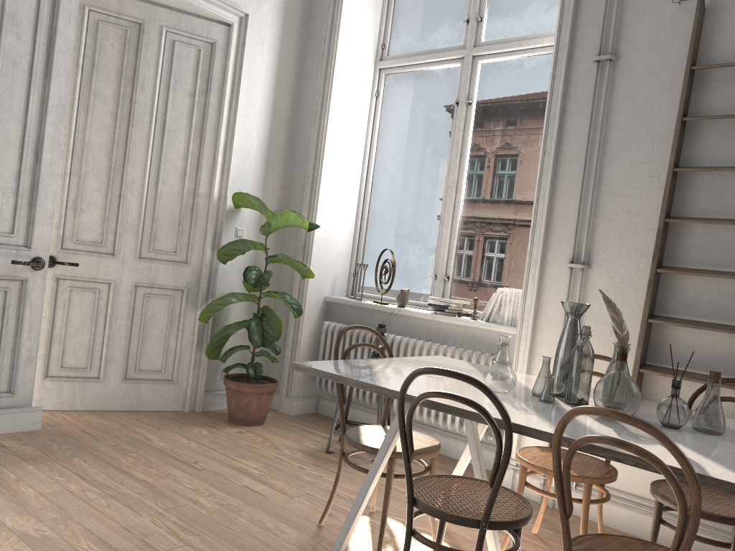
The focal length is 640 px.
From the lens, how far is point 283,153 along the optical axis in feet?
16.6

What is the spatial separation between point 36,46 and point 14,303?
1.48 meters

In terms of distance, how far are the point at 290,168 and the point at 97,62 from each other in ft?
5.18

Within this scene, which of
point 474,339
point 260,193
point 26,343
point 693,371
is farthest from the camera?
point 260,193

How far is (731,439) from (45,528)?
2584 mm

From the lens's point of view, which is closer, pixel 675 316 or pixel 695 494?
pixel 695 494

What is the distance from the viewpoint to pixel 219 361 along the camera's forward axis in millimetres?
4803

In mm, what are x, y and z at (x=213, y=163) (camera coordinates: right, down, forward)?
(-1110, -849, 4589)

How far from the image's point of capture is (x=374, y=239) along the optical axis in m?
5.18

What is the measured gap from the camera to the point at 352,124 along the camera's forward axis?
5.11m

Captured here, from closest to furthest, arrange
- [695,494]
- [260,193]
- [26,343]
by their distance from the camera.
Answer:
[695,494], [26,343], [260,193]

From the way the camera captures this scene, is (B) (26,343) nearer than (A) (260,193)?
Yes

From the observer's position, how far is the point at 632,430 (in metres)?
2.07

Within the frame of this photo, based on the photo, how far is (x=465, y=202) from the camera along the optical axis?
183 inches

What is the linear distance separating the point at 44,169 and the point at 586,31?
3.23m

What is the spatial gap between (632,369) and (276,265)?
288cm

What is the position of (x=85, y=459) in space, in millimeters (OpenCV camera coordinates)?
(-1505, 952, 3391)

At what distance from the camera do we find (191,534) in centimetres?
266

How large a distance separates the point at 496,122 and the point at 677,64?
141cm

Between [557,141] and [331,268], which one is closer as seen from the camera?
[557,141]

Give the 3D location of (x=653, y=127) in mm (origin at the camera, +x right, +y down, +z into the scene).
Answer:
(1513, -813, 3366)

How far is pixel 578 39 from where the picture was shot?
366 cm

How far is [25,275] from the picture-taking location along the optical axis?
3692 millimetres
